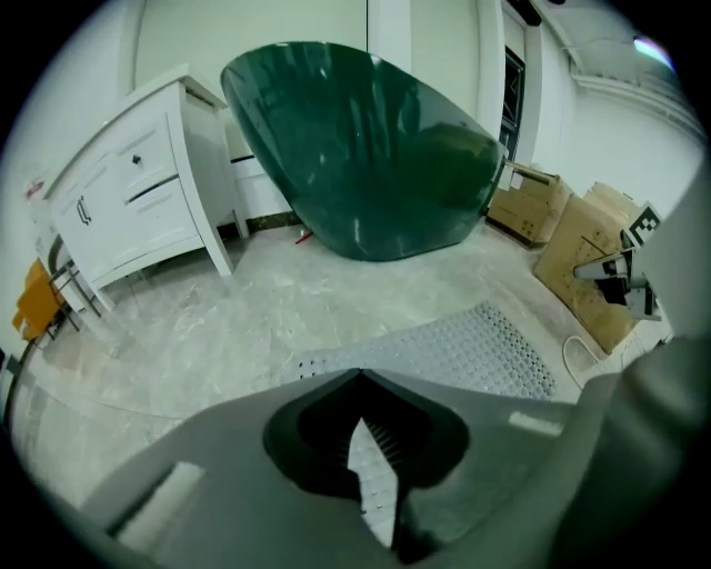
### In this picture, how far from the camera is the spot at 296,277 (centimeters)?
59.5 centimeters

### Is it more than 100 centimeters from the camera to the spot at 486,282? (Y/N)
N

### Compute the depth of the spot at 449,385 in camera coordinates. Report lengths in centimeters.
31.4 centimeters

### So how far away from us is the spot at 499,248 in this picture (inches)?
32.0 inches

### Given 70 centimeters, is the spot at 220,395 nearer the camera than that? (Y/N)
Y

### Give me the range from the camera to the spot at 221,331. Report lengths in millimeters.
412 millimeters

